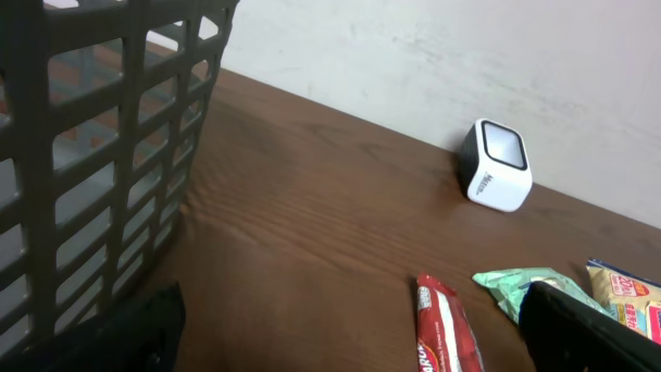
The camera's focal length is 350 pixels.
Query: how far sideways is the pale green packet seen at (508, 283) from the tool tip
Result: right 16.2 cm
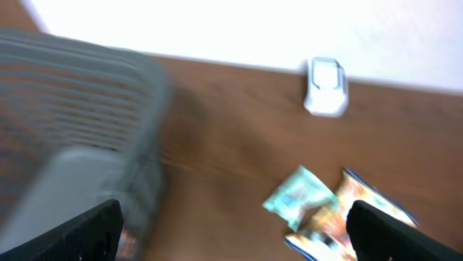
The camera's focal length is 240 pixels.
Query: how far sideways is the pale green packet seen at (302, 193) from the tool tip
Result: right 14.5 cm
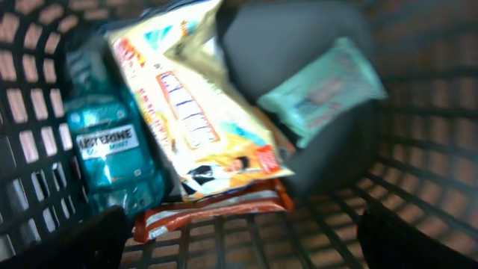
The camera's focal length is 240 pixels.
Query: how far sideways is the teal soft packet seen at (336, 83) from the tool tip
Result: right 11.1 cm
